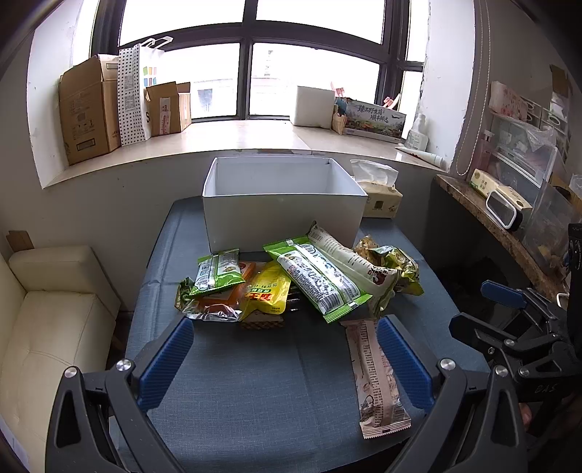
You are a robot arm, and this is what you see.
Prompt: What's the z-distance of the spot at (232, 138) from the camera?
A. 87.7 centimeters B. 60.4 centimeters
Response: B. 60.4 centimeters

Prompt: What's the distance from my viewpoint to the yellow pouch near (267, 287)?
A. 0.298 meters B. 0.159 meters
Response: A. 0.298 meters

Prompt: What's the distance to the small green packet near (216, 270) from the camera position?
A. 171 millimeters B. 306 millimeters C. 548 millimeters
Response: B. 306 millimeters

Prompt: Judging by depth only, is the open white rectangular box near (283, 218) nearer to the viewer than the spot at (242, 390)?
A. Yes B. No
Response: B. No

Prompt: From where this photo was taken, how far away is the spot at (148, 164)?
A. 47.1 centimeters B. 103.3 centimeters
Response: A. 47.1 centimeters

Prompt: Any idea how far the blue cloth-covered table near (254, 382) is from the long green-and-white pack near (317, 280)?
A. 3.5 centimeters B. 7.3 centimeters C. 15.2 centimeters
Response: C. 15.2 centimeters

